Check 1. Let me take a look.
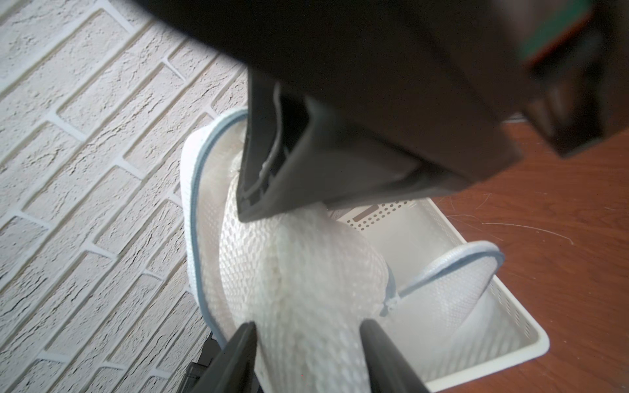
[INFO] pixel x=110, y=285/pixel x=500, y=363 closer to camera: Pixel x=500, y=363
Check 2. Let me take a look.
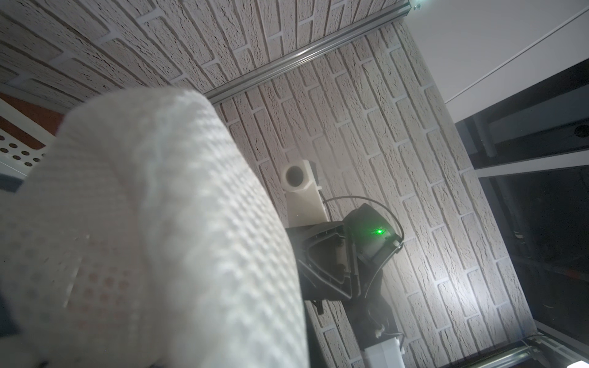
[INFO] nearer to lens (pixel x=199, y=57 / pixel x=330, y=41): Pixel x=199, y=57
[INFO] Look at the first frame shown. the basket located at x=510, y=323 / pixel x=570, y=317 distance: 6.6 centimetres
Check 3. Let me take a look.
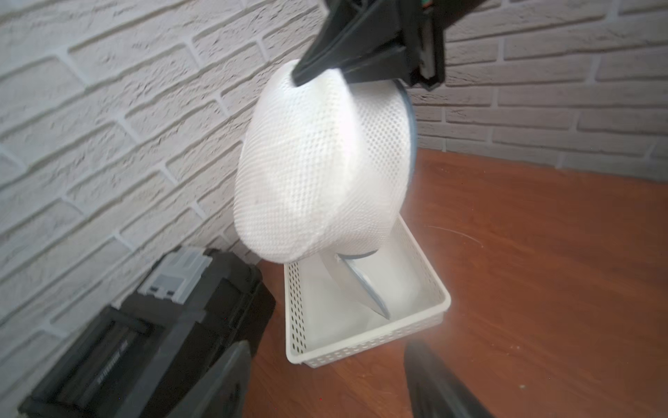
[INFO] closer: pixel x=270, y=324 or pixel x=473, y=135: Pixel x=270, y=324
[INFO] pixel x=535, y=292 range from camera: 36.9 centimetres
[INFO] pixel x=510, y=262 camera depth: 41.1 centimetres
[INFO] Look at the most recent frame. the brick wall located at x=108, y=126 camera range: 41.7 centimetres
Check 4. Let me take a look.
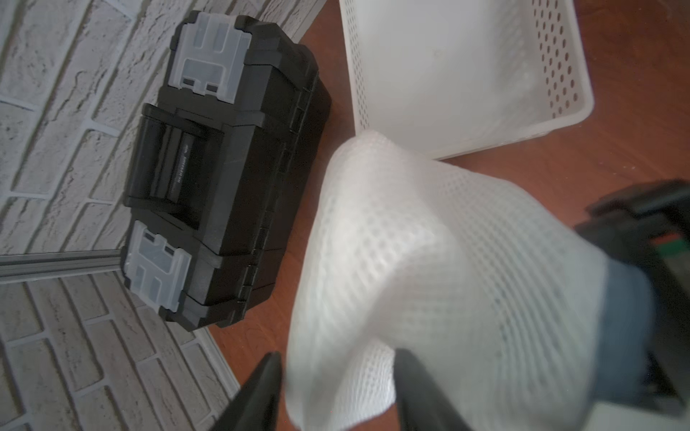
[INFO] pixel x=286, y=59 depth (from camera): 32.1 centimetres
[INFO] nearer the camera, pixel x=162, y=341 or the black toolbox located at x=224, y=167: The black toolbox located at x=224, y=167
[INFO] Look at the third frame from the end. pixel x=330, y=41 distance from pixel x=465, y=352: 95.9 centimetres
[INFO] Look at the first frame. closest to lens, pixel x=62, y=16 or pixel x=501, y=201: Pixel x=62, y=16
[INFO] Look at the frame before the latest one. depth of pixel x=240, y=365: 8.3 centimetres
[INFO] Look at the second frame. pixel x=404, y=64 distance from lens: 63.2 centimetres
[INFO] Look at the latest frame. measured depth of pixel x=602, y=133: 30.9 centimetres
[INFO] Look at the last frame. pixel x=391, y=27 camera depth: 41.0 centimetres
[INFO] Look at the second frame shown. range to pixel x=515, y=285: 60.5 centimetres
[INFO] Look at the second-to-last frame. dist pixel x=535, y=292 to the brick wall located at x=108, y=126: 76.5 centimetres
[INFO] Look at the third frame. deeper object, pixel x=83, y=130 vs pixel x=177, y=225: Pixel x=177, y=225
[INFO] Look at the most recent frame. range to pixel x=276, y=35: 30.9 centimetres
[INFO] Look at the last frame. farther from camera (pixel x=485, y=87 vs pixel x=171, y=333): Pixel x=171, y=333
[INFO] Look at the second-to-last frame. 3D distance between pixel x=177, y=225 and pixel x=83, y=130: 22.2 centimetres
